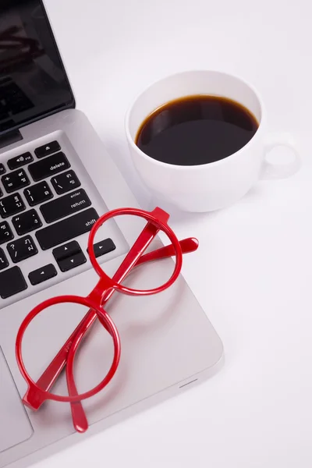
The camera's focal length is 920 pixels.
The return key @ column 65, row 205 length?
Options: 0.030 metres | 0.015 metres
0.030 metres
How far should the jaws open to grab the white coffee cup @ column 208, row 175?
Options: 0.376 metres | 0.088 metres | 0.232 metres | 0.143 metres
0.088 metres
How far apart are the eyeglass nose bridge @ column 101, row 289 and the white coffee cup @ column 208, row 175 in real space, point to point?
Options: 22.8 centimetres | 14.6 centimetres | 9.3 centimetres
9.3 centimetres
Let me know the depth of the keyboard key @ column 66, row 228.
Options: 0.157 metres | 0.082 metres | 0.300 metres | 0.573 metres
0.573 metres
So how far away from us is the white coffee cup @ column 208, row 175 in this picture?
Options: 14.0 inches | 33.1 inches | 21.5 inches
21.5 inches
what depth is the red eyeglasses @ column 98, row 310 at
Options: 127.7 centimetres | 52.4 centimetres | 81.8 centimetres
52.4 centimetres
